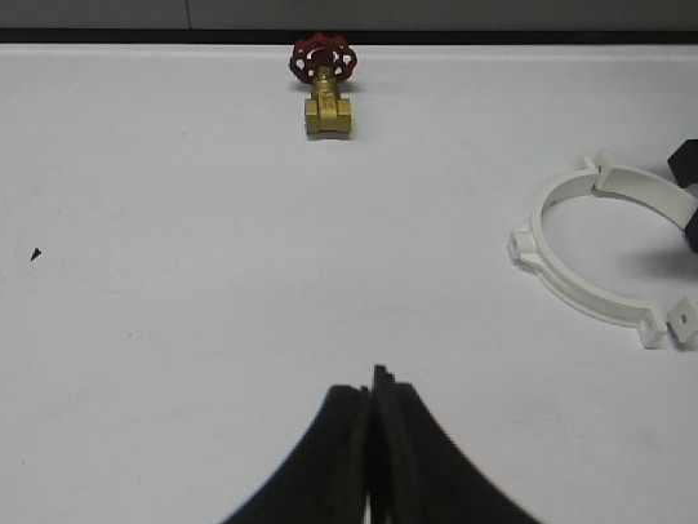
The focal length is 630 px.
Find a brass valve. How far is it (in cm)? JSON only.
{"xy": [323, 61], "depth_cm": 49.3}
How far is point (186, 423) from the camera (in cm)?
33.3
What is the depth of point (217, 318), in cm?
37.5
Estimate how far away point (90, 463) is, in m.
0.318
